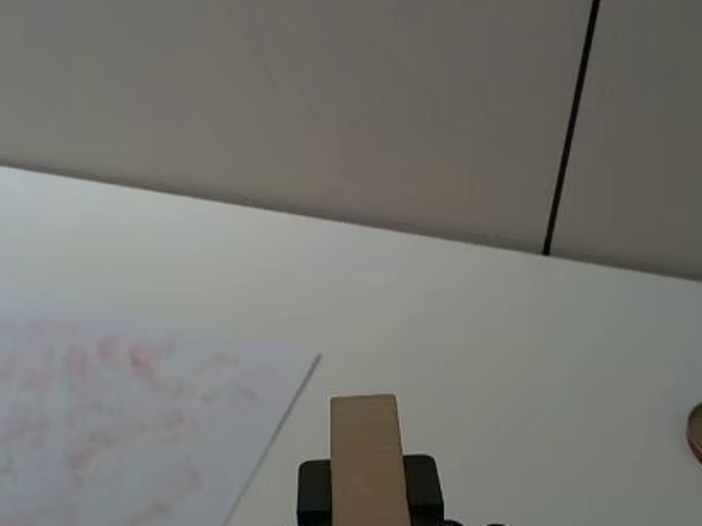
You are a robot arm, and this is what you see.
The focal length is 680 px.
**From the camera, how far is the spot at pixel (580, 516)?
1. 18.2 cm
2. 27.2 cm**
2

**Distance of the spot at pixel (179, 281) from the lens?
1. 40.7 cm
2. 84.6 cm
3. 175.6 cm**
1

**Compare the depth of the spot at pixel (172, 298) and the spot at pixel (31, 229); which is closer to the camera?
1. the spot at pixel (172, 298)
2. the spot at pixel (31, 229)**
1

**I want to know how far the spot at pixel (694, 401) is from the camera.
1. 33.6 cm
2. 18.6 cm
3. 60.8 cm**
1

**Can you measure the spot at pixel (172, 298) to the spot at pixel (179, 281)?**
1.9 cm

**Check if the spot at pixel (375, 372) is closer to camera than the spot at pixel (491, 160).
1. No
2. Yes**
2

